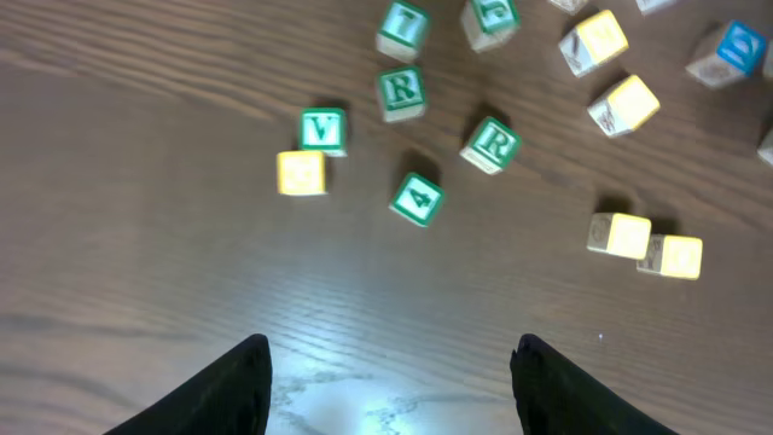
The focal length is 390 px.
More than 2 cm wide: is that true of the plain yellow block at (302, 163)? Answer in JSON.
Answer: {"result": true}
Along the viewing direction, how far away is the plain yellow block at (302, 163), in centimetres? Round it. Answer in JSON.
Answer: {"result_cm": 28}
